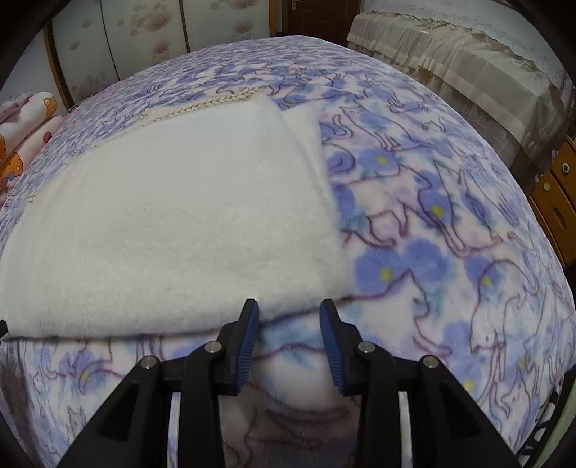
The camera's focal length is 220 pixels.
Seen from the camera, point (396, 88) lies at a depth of 30.4 cm.
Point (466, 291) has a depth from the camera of 12.9 cm.
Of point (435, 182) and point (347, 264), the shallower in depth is point (347, 264).
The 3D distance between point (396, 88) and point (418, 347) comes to 43.5 cm.
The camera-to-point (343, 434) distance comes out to 9.1 cm.
